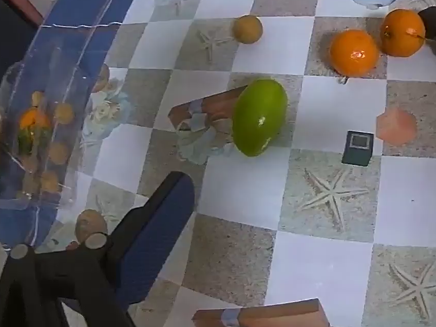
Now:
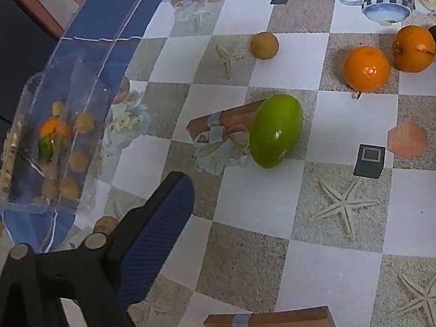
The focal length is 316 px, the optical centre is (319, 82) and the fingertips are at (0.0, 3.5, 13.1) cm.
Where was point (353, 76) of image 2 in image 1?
[340, 60]
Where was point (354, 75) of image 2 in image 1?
[341, 59]
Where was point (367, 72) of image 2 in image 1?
[355, 56]
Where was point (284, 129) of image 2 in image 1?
[268, 116]
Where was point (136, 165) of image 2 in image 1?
[117, 155]
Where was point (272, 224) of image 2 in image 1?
[258, 214]
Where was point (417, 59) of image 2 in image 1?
[406, 43]
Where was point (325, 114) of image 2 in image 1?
[311, 100]
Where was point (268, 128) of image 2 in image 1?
[251, 114]
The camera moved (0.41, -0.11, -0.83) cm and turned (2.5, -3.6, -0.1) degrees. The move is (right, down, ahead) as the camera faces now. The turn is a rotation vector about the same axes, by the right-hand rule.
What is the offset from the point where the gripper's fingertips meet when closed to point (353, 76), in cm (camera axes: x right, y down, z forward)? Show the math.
In image 1: (340, 60)
Lens distortion: small
Without the rotation = (340, 60) rotated by (-2.5, 3.6, 0.1) degrees = (360, 74)
Parallax in x = 360 - 353 = 7 px, too small to triangulate
Depth by eye ≈ 23.7 cm
Right of the camera = (x - centre x) × depth / focal length = (353 - 319) × 23.7 / 316 = 2.5 cm
Down from the camera = (y - centre y) × depth / focal length = (76 - 82) × 23.7 / 316 = -0.4 cm
Offset = (right, down, depth) - fingertips = (2.5, -0.4, 23.7) - (0.0, 3.5, 13.1) = (2.5, -3.9, 10.6) cm
Is that point where the fingertips would close? no
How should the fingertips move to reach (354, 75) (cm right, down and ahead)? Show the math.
In image 1: (341, 59)
Lens distortion: small
Without the rotation = (341, 59) rotated by (-2.5, 3.6, 0.1) degrees = (361, 73)
Parallax in x = 361 - 354 = 7 px, too small to triangulate
Depth by eye ≈ 23.6 cm
Right of the camera = (x - centre x) × depth / focal length = (354 - 319) × 23.6 / 316 = 2.6 cm
Down from the camera = (y - centre y) × depth / focal length = (75 - 82) × 23.6 / 316 = -0.5 cm
Offset = (right, down, depth) - fingertips = (2.6, -0.5, 23.6) - (0.0, 3.5, 13.1) = (2.6, -4.0, 10.5) cm
Is that point where the fingertips would close? no
